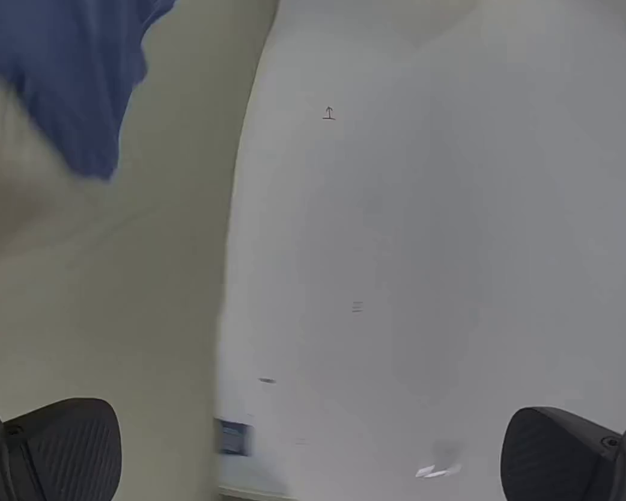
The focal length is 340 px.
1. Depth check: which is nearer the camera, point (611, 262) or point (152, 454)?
point (152, 454)
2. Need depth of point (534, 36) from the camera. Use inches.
41.4
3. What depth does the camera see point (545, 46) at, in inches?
41.6
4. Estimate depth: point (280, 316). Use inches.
46.6
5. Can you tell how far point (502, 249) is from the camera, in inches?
45.8
